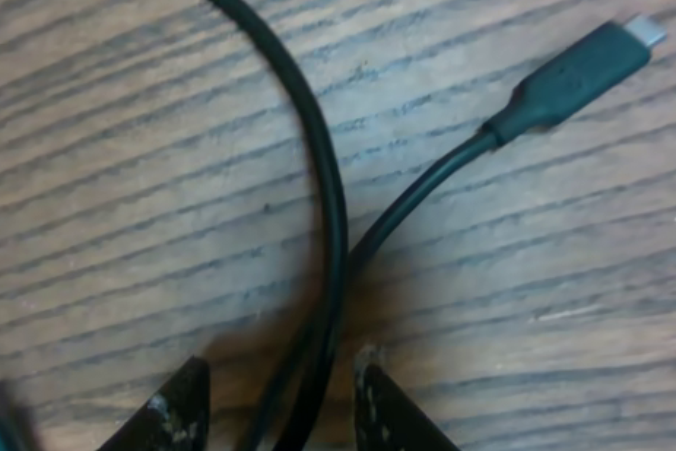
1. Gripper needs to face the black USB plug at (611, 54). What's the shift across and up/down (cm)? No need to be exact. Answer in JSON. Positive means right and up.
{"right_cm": 7, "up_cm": 6}
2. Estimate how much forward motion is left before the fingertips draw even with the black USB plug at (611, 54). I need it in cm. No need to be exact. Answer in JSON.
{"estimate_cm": 3}
